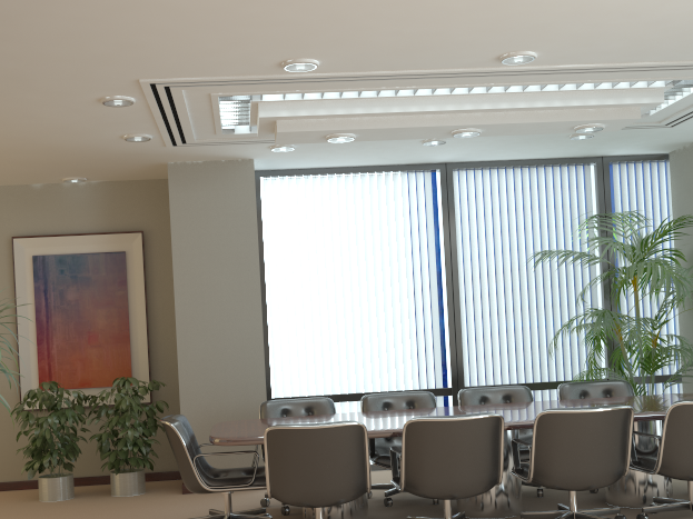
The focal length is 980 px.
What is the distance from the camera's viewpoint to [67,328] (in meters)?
9.68

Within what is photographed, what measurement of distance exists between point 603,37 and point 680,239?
466 centimetres

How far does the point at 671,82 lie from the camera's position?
23.6 ft

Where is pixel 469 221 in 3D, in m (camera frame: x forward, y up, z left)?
(10.04, 0.38, -1.25)

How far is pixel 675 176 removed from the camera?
1002 cm

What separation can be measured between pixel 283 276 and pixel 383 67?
13.1 feet

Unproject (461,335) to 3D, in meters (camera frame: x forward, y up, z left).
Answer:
(9.85, -0.76, -1.15)

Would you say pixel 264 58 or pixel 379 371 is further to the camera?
pixel 379 371

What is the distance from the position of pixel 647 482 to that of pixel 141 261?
526 cm

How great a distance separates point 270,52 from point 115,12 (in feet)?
3.61

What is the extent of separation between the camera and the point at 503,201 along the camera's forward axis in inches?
398

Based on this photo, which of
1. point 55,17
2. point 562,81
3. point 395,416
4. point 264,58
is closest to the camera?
point 55,17

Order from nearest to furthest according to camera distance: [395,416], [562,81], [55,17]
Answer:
[55,17], [562,81], [395,416]

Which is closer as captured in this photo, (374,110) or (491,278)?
(374,110)

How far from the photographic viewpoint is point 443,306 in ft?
32.8

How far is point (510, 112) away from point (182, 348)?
368cm

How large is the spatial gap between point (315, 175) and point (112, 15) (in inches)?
199

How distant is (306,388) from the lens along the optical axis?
32.1ft

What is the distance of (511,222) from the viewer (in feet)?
33.1

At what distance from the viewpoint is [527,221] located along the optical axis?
10.1m

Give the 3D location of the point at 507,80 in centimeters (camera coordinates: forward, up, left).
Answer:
(671, 120, -108)

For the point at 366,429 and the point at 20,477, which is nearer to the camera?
the point at 366,429

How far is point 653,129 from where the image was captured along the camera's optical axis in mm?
8814
